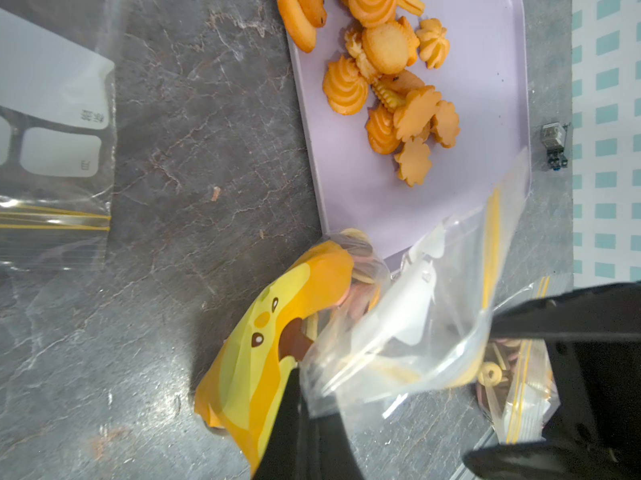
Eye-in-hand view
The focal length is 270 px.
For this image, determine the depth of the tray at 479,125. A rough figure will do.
About 34 cm.
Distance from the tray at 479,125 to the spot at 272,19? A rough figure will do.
Close to 28 cm.
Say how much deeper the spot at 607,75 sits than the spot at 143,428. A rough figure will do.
Close to 39 cm.
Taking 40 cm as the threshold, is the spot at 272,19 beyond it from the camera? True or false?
False
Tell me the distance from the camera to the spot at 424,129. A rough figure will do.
About 26 cm from the camera.
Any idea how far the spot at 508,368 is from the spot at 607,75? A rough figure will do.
Approximately 60 cm.
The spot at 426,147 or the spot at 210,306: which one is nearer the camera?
The spot at 210,306 is closer to the camera.
